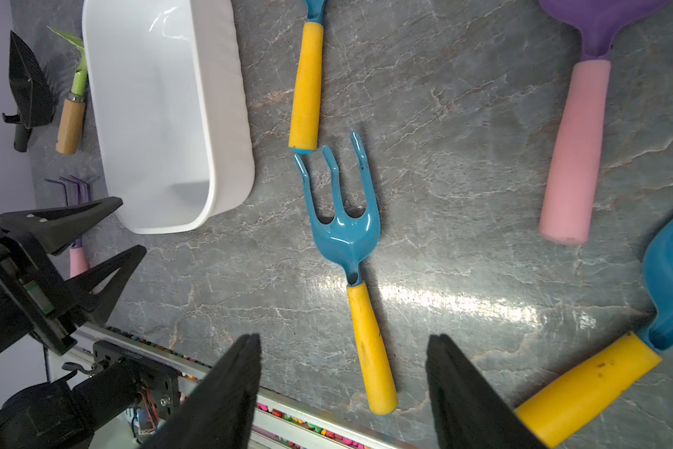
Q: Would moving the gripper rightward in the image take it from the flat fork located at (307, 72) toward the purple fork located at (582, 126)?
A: yes
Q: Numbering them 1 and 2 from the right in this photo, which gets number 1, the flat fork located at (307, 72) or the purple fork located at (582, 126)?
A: the purple fork
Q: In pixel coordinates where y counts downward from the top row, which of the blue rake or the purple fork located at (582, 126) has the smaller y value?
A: the purple fork
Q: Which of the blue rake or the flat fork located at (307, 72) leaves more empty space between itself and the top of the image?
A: the blue rake
